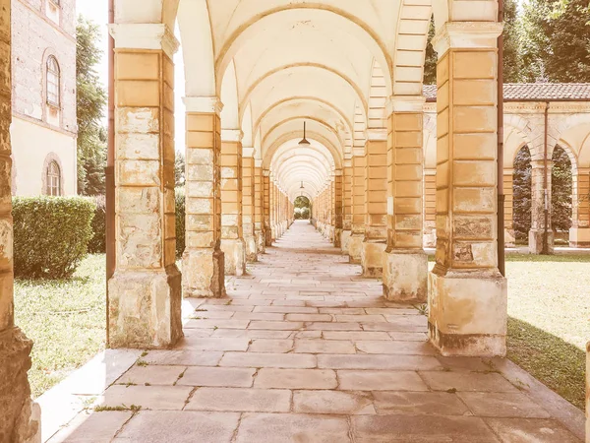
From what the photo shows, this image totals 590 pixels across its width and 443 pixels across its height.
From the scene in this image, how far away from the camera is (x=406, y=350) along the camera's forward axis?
16.0 feet

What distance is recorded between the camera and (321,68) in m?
11.4

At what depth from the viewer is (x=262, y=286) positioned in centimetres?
920

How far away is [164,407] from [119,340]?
1.80 meters

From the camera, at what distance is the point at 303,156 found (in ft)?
99.8

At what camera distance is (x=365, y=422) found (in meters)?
3.15

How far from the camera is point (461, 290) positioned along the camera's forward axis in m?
4.79

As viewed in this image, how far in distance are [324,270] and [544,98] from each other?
1086cm

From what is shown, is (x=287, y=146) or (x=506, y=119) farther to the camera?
(x=287, y=146)

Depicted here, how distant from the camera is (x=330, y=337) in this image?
5449mm

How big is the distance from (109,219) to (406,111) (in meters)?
4.93

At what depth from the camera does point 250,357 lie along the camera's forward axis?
15.2ft

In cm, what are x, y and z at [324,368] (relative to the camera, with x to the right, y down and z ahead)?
(27, 135, 430)

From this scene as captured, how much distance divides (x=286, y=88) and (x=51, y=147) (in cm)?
876

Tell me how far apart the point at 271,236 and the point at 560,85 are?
1361cm

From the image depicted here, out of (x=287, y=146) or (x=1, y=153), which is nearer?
(x=1, y=153)

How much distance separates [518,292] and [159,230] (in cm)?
647

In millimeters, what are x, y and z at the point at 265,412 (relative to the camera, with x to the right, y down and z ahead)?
(-204, 1348, 3307)

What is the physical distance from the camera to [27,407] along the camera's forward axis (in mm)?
2393

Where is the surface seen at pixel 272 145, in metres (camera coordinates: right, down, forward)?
(-0.96, -3.30, 20.31)

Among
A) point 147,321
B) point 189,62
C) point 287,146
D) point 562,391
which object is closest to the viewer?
point 562,391

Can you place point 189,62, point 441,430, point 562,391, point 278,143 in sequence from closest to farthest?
point 441,430, point 562,391, point 189,62, point 278,143
